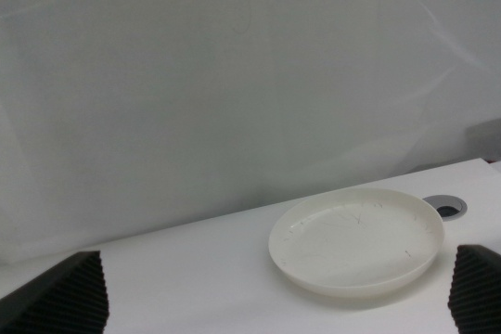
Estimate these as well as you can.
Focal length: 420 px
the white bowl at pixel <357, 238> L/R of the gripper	Right
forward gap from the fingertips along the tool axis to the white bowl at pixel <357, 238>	0.304 m
